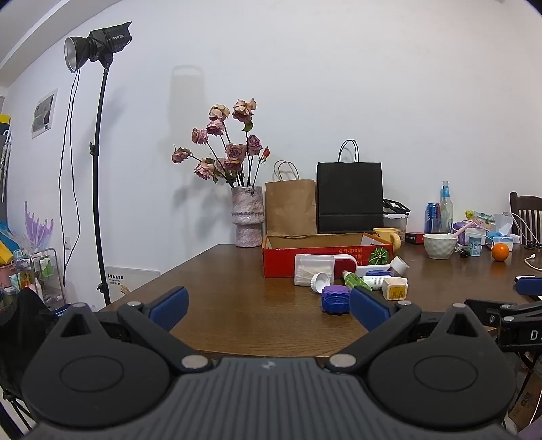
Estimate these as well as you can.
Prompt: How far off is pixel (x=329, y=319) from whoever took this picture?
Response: About 14.6 inches.

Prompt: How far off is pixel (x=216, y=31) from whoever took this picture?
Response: About 40.4 inches.

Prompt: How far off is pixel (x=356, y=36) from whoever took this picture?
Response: About 36.7 inches.

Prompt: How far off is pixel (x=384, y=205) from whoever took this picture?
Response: About 36.4 inches.

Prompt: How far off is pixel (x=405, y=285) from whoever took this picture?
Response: About 15.8 inches.

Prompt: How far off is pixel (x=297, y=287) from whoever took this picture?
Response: About 20.6 inches.

